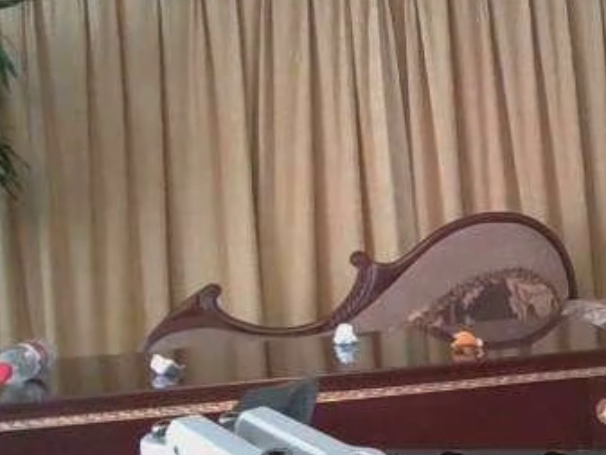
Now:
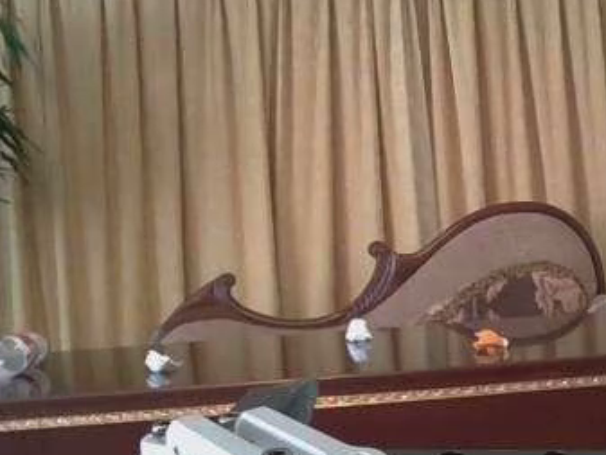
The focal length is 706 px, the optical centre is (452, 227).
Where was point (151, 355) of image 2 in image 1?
[156, 358]
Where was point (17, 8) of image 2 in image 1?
[3, 27]
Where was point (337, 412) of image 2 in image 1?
[326, 407]
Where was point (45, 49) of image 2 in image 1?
[31, 67]
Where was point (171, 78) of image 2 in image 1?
[155, 94]
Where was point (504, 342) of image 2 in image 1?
[479, 342]
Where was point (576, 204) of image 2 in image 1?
[549, 213]
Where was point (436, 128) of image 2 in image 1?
[414, 141]
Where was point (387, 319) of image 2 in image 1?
[370, 324]
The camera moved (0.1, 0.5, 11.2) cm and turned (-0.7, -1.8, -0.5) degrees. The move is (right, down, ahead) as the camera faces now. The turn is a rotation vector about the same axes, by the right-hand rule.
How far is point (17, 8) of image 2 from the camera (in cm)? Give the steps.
Same point in image 1: (3, 27)
Lens distortion: too large to triangulate
Estimated depth ≈ 301.4 cm
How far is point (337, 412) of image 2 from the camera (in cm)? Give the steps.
Same point in image 1: (326, 407)
Lens distortion: small
Corrected for the turn = (326, 407) rotated by (0.7, 1.8, 0.5) degrees = (348, 396)
Shift in y = 396 - 412 = -16 px
Pixels from centre = 396 - 227 = 169 px
Depth = (focal length × move down - pixels from centre × move ahead) / shift = (706 × 0.5 - 169 × 11.2) / (-16) = (353 - 1892.8) / (-16) = -1539.8 / (-16) = 96.2 cm
